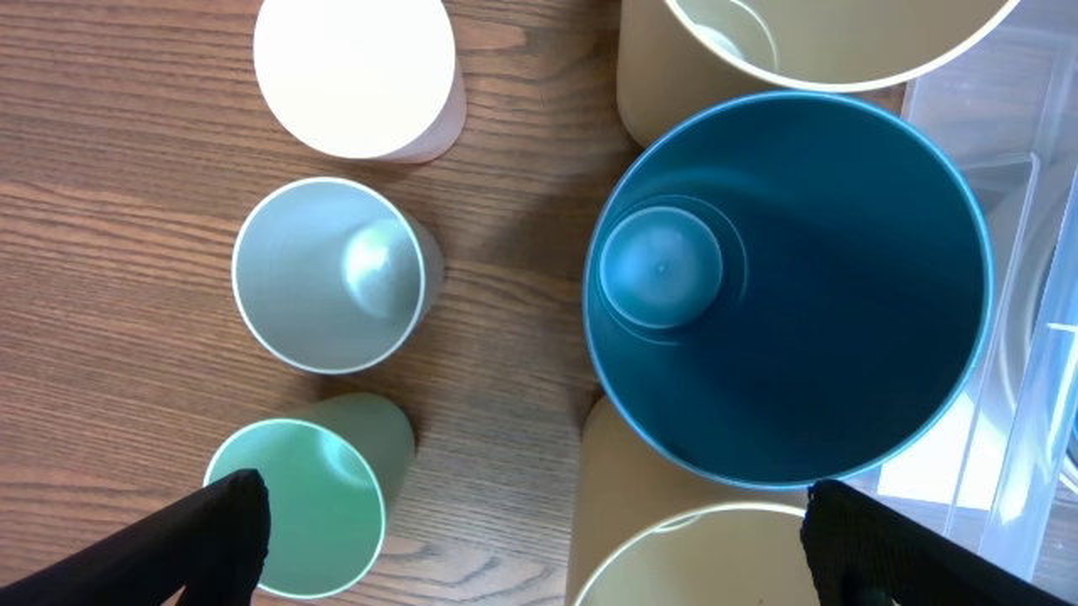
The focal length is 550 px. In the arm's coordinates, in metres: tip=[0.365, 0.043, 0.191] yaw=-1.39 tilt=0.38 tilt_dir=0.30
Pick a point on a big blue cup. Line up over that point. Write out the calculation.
Big blue cup: at (787, 275)
Going straight down, the gripper lands at: (556, 339)
Offset right in the image ~ 0.092 m
Offset up in the image ~ 0.037 m
Image right, in the arm's axes = (cos(yaw), sin(yaw)) = (cos(-1.39), sin(-1.39)) = (0.180, -0.984)
Image up, in the arm's axes = (-sin(yaw), cos(yaw)) = (0.984, 0.180)
Move = offset right * image right + offset up * image up = 0.092 * (0.180, -0.984) + 0.037 * (0.984, 0.180) = (0.053, -0.084) m
Goal = tip + move = (0.365, 0.043) + (0.053, -0.084) = (0.418, -0.041) m
Length of the move = sqrt(0.053**2 + (-0.084)**2) = 0.099 m
Already lined up (within 0.02 m)? 0.099 >= 0.02, so no
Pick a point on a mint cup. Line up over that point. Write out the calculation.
Mint cup: at (330, 455)
Going straight down, the gripper lands at: (556, 339)
Offset right in the image ~ -0.125 m
Offset up in the image ~ -0.067 m
Image right, in the arm's axes = (cos(yaw), sin(yaw)) = (cos(-1.39), sin(-1.39)) = (0.180, -0.984)
Image up, in the arm's axes = (-sin(yaw), cos(yaw)) = (0.984, 0.180)
Move = offset right * image right + offset up * image up = -0.125 * (0.180, -0.984) + (-0.067) * (0.984, 0.180) = (-0.088, 0.111) m
Goal = tip + move = (0.365, 0.043) + (-0.088, 0.111) = (0.277, 0.154) m
Length of the move = sqrt((-0.088)**2 + 0.111**2) = 0.142 m
Already lined up (within 0.02 m)? 0.142 >= 0.02, so no
